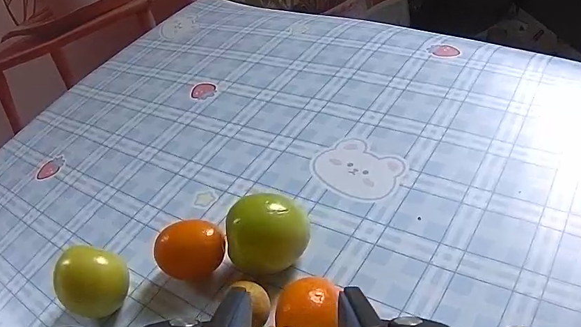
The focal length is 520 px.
To pick up the green fruit seen at [266, 225], how wide is it across? -> around 2 inches
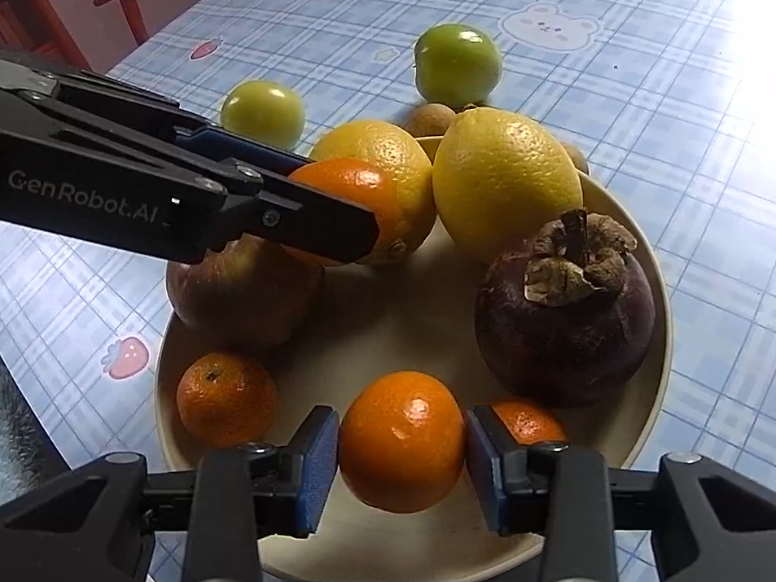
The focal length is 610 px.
To pick up the mangosteen seen at [563, 304], how wide is it across? -> around 2 inches
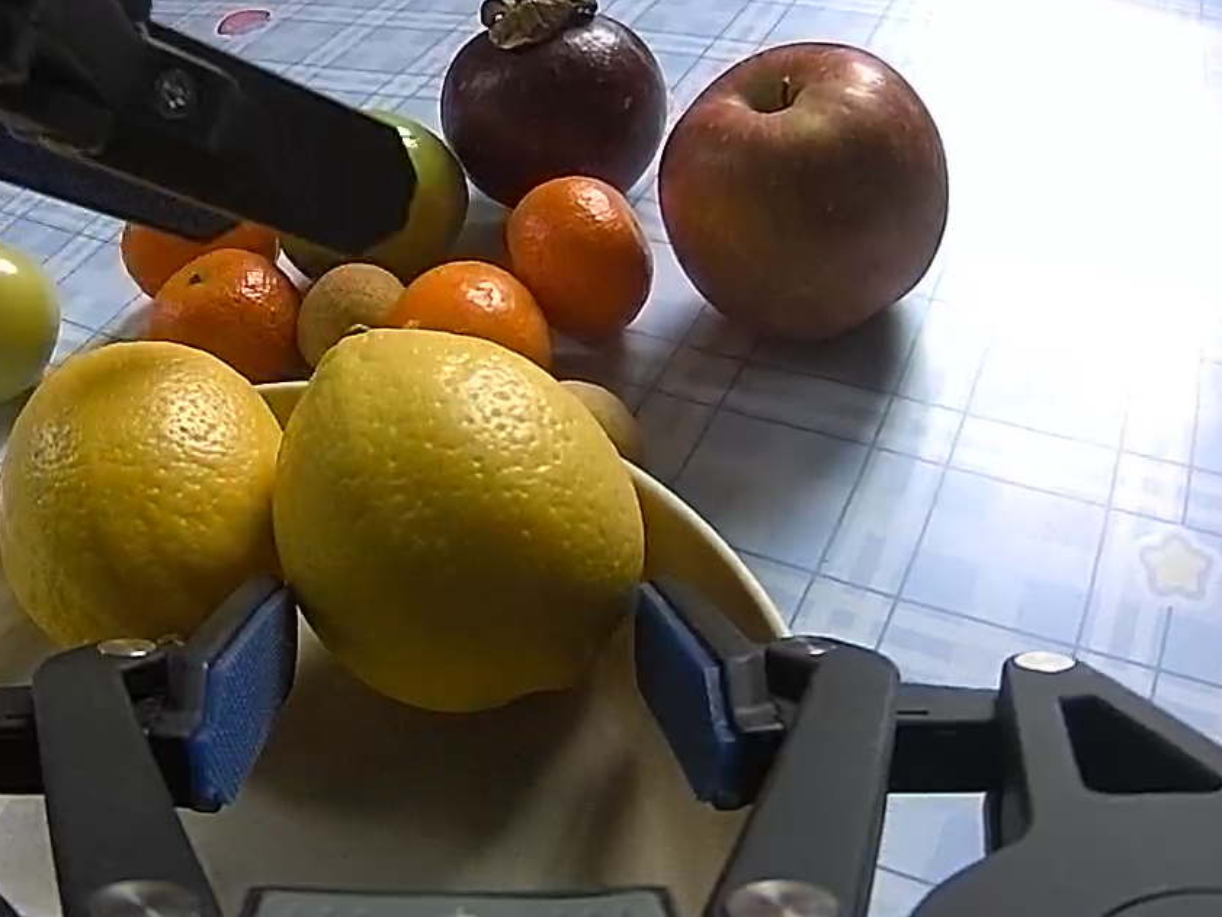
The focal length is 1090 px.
To pick up the yellow citrus fruit seen at [455, 515], how wide is it across? -> around 2 inches
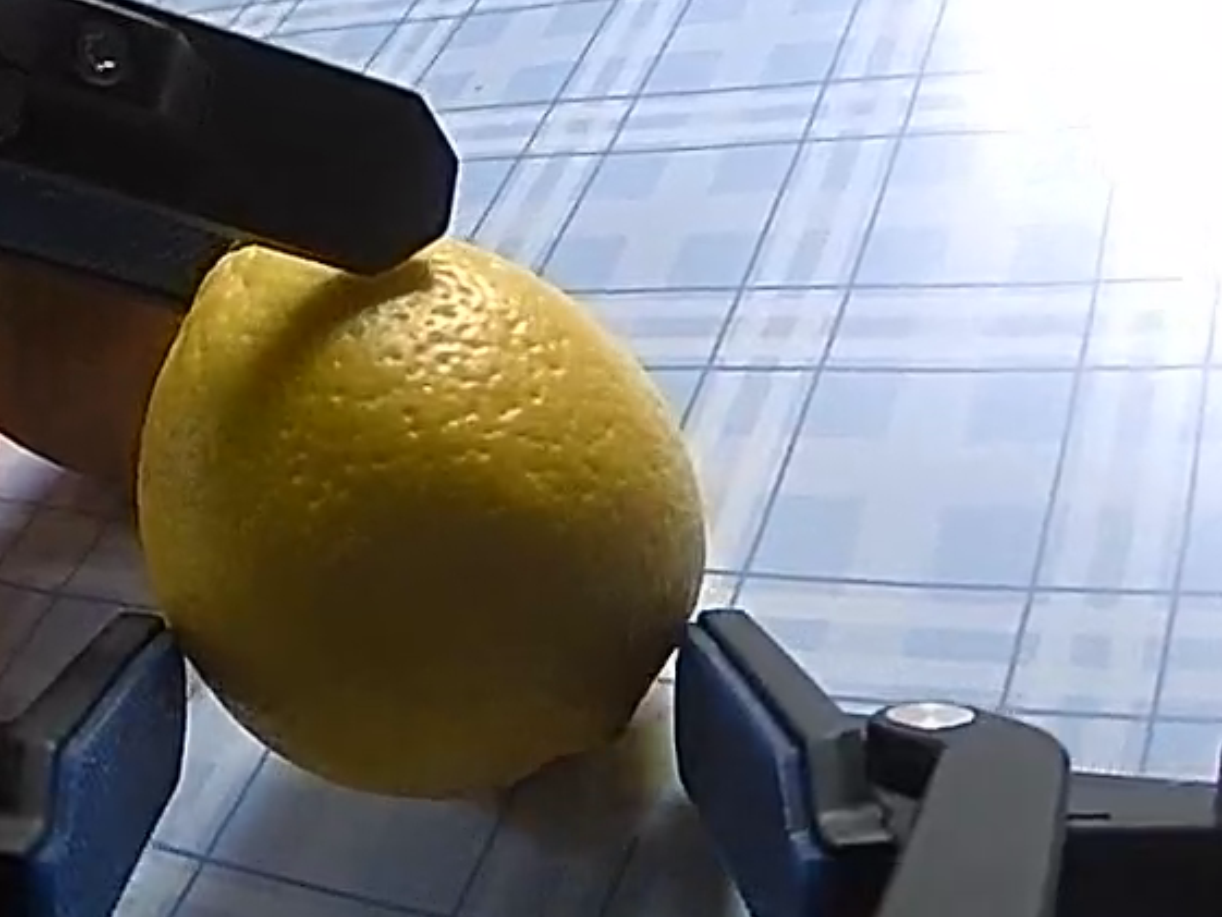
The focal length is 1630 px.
To pick up the lemon seen at [425, 541], how wide is it across? -> around 2 inches
